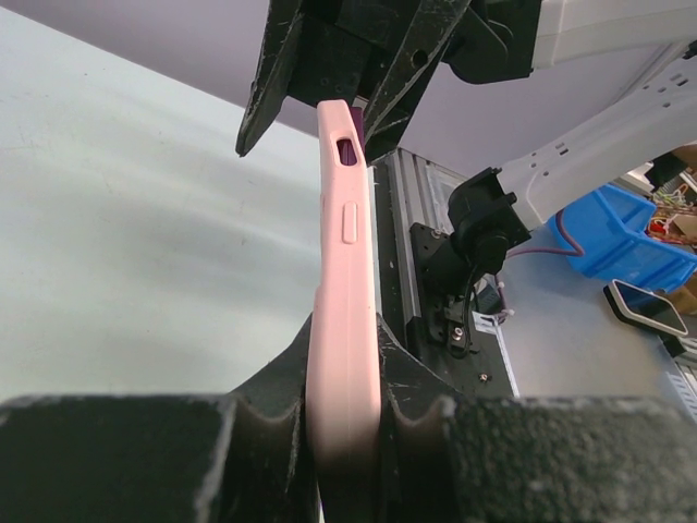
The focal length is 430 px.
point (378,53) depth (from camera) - 24 centimeters
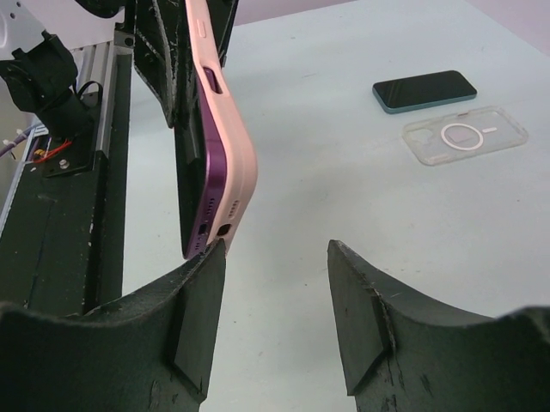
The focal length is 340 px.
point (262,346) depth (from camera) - 32 centimeters
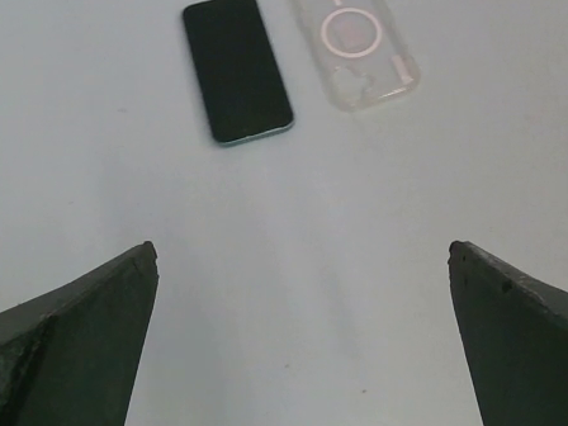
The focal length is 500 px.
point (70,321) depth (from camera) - 10 centimeters
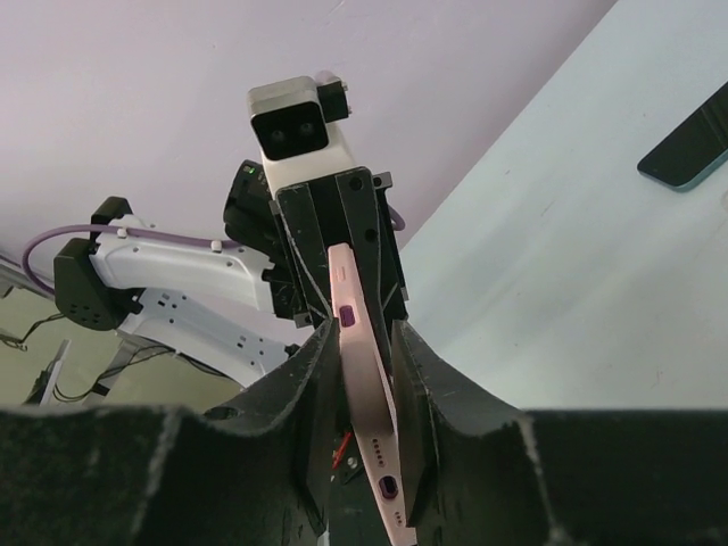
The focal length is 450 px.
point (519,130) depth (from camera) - 72 centimeters
